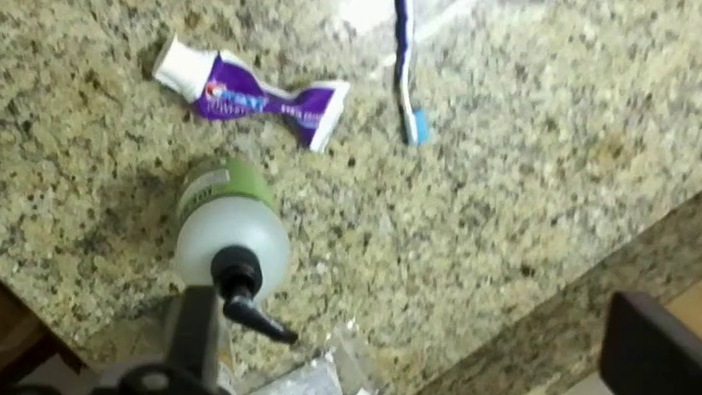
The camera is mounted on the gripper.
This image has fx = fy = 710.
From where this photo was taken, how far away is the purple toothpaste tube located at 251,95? approximately 46.5 centimetres
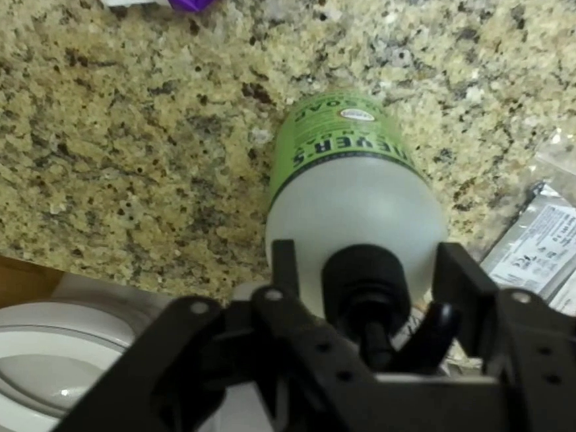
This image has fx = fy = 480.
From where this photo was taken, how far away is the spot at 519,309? approximately 12.0 centimetres
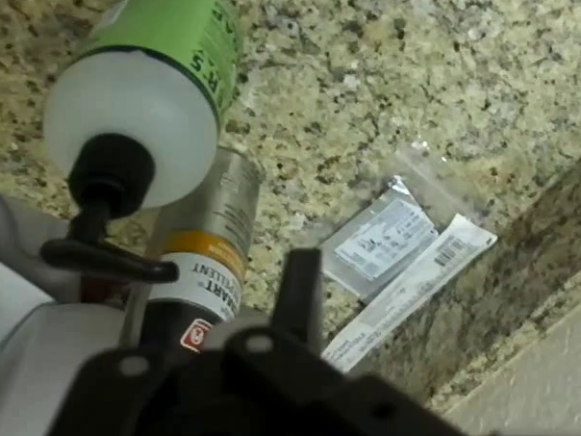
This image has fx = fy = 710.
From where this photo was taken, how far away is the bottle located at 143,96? approximately 27.0 centimetres
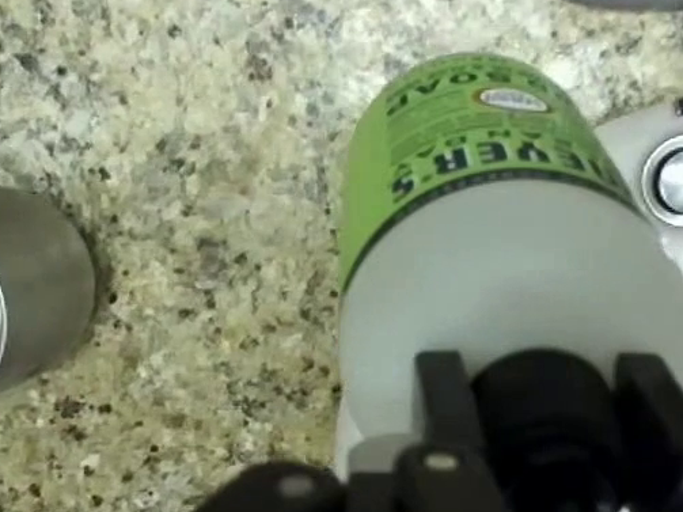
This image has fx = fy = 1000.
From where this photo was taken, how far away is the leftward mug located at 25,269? approximately 38.9 centimetres
